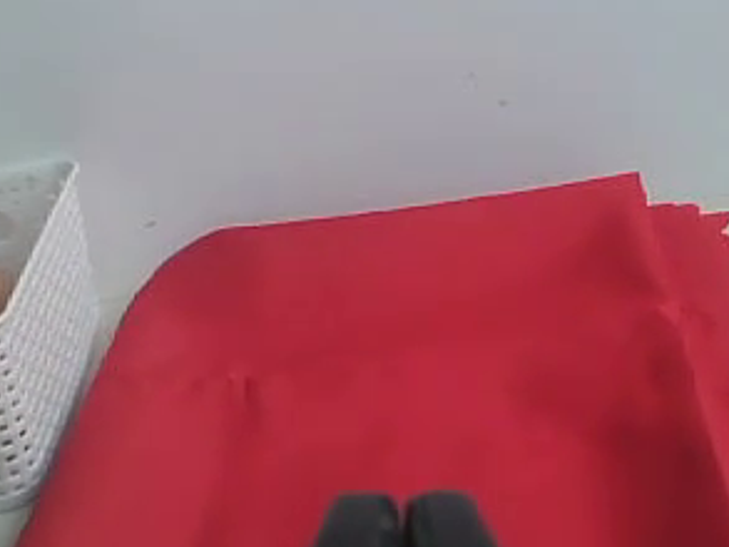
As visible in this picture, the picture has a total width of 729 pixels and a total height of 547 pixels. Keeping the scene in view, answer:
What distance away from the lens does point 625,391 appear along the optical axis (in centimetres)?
51.1

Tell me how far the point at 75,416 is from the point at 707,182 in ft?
1.228

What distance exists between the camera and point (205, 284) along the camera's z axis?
2.145 feet

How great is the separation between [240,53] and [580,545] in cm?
34.4

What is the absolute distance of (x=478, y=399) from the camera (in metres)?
0.539

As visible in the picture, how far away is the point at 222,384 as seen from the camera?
0.579m

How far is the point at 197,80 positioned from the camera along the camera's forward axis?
0.672 meters

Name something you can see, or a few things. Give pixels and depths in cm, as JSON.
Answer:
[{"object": "red cloth", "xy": [421, 416], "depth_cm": 53.6}]

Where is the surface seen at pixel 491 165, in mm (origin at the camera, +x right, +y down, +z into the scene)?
(73, -62, 698)

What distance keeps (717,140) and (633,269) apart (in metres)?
0.151

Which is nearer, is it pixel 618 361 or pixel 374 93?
pixel 618 361

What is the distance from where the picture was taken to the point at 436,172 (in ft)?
2.294

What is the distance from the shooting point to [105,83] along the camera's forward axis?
67.2cm

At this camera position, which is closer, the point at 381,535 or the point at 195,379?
the point at 381,535

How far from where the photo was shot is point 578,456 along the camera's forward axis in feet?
1.610

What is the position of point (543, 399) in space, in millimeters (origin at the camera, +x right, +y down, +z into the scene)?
(77, 54, 527)

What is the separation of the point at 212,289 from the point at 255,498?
0.569ft

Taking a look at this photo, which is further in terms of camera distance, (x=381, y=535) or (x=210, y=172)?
(x=210, y=172)
